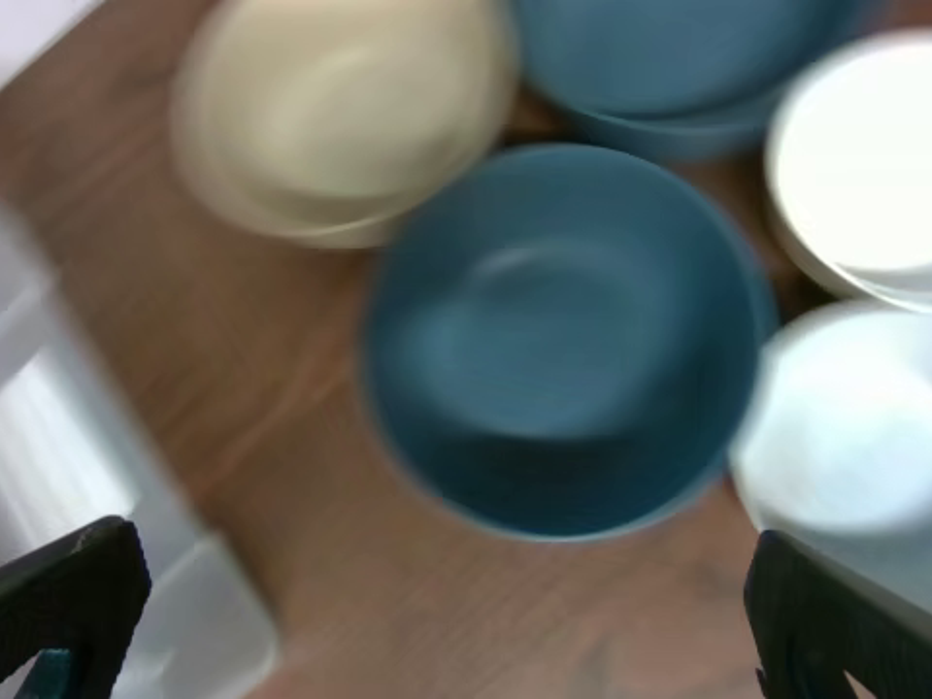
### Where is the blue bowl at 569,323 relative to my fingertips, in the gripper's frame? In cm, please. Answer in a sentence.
It's 6.6 cm right, 5.1 cm down and 22.5 cm forward in the gripper's frame.

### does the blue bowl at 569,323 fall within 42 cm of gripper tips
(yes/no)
yes

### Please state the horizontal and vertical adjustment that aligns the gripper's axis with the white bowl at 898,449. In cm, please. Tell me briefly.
Move 20.1 cm right and 8.3 cm down.

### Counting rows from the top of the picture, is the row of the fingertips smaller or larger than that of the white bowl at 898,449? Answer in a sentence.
The row number is larger for the fingertips.

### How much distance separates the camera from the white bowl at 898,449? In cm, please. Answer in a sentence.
In this image, the depth of the white bowl at 898,449 is roughly 27.4 cm.

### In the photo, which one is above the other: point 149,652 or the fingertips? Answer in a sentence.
In the photo, the fingertips are above point 149,652.

